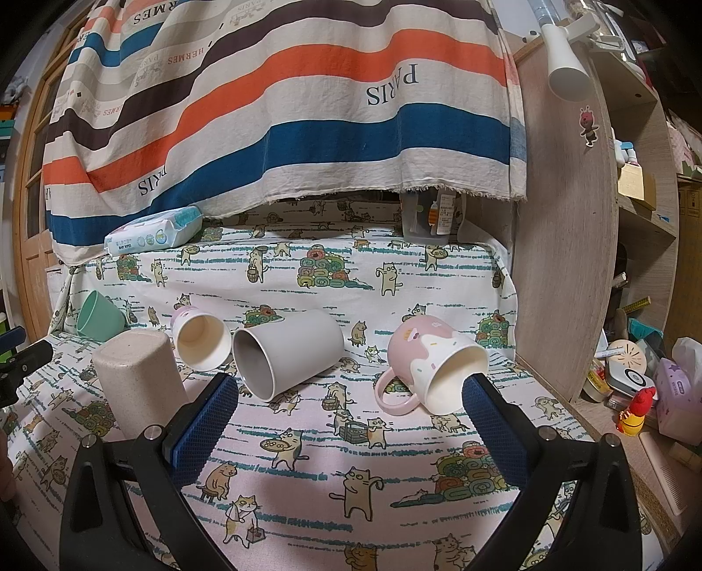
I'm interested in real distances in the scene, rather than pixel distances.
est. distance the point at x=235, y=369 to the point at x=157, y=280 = 0.236 meters
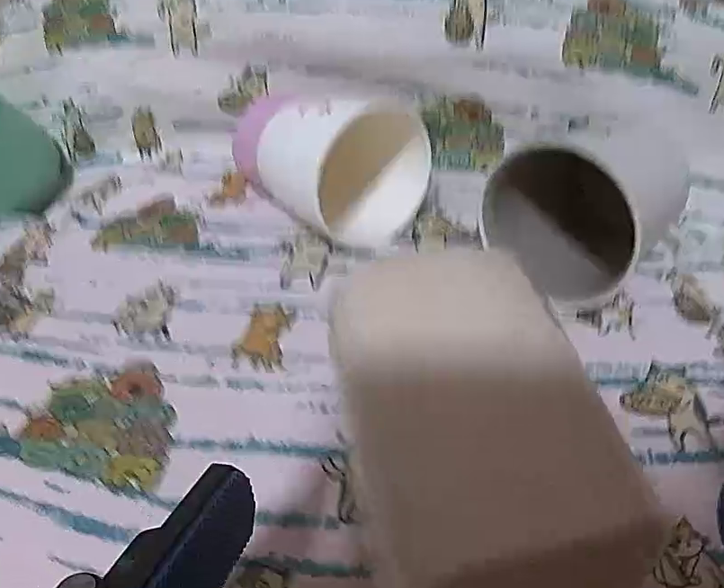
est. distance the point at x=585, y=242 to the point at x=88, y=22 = 0.383 meters
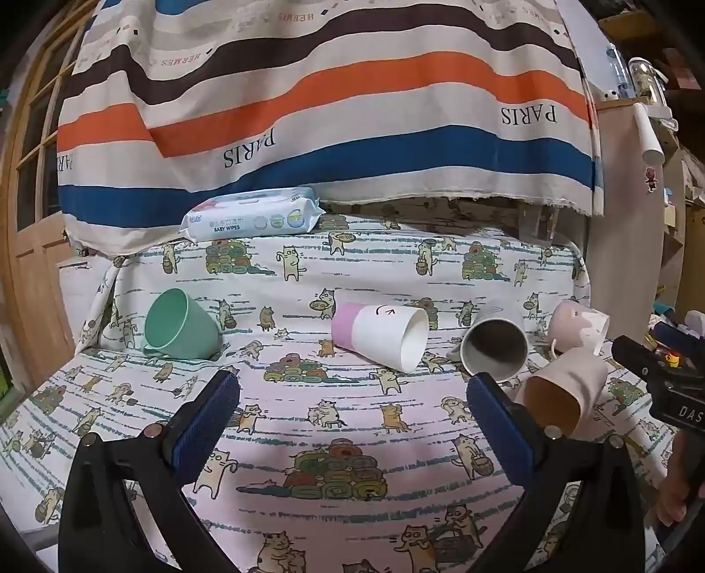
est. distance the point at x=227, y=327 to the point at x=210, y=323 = 0.036 meters
